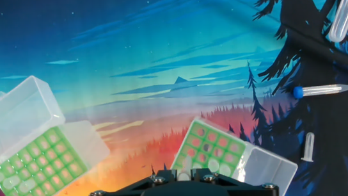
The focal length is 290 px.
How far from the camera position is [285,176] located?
0.463 metres

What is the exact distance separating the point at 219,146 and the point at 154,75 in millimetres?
209

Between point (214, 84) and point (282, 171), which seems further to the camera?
point (214, 84)

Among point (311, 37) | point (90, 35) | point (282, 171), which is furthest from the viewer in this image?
point (90, 35)

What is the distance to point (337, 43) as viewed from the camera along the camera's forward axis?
1.725ft

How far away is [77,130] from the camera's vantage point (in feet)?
1.696

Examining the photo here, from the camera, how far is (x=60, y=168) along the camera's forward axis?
0.441 metres

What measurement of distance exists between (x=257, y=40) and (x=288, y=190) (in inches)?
11.38

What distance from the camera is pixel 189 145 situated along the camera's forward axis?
1.392 ft

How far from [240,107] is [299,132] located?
0.119 meters

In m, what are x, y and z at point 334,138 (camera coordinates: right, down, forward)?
(0.302, 0.075, 0.533)

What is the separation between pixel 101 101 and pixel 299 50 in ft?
1.271

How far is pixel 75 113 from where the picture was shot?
575mm

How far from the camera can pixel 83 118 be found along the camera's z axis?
0.574 metres

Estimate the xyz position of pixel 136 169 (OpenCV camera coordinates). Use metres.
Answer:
(-0.073, 0.139, 0.568)

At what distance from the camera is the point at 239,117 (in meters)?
0.548
